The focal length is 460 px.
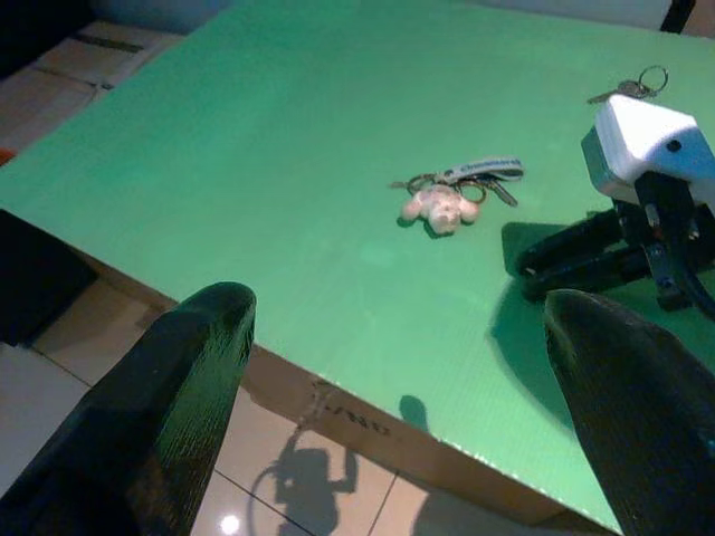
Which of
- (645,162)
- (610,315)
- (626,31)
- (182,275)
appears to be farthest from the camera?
(626,31)

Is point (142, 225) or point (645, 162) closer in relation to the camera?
point (645, 162)

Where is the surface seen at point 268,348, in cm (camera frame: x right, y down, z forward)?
(-5.9, 4.5, 27.8)

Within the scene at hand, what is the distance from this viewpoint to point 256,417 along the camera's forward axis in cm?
82.3

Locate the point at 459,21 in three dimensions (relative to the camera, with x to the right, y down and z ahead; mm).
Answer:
(101, -273, 485)

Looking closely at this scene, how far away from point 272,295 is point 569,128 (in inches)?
10.84

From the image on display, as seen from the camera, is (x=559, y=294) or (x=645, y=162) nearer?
(x=559, y=294)

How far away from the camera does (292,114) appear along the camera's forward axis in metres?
0.413

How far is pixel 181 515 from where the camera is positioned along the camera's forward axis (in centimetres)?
6.9

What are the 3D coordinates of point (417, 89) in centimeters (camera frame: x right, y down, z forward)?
(4.8, -17.2, 42.0)

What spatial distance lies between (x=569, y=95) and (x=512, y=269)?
0.664 feet

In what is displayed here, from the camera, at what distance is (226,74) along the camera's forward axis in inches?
18.12

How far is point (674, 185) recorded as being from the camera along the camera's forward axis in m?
0.188

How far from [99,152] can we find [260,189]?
16.6 cm

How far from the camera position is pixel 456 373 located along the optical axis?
26.2cm

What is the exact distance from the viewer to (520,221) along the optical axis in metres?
0.322

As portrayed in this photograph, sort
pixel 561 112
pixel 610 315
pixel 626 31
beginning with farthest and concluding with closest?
pixel 626 31, pixel 561 112, pixel 610 315

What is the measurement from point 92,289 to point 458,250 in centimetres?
92.4

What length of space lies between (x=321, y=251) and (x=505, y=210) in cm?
13.6

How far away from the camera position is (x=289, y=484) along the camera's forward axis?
766 millimetres

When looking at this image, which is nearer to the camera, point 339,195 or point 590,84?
point 339,195

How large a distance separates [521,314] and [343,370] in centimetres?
11.3

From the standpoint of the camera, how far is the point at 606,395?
77 millimetres
